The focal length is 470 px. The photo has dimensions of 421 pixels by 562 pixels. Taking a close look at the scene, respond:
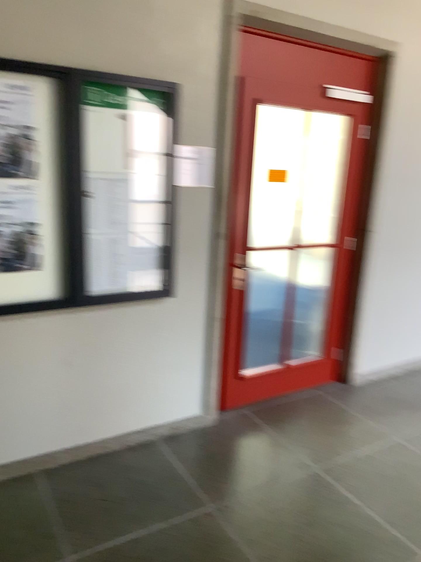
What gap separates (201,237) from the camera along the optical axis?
9.13ft

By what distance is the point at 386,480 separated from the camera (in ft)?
8.26

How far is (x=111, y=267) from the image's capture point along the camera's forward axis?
2.46 metres

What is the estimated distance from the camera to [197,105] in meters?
2.56

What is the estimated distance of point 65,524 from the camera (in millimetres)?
2064

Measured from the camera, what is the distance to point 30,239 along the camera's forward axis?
2.22m

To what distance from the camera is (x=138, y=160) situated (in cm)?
242

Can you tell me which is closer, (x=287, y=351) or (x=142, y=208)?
(x=142, y=208)

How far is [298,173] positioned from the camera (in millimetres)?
3006

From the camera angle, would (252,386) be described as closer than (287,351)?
Yes

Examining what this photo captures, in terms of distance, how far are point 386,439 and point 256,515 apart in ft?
3.72

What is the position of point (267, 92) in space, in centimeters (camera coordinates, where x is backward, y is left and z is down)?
(-273, -34, -107)

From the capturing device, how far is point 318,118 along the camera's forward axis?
3.16 m

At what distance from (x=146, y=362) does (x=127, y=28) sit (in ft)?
5.72

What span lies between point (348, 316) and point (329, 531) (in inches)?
72.5

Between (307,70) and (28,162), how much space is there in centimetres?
179

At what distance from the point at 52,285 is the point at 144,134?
2.93ft

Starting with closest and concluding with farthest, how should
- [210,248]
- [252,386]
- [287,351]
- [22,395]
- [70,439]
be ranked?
[22,395] < [70,439] < [210,248] < [252,386] < [287,351]

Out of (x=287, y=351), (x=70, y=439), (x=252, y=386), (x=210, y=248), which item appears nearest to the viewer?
(x=70, y=439)

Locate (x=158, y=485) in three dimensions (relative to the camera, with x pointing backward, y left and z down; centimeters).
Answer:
(-238, 26, 107)

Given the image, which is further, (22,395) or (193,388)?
(193,388)

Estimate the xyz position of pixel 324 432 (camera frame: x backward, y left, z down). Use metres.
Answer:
(-2.93, -0.72, 0.99)

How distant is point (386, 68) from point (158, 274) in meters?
2.12
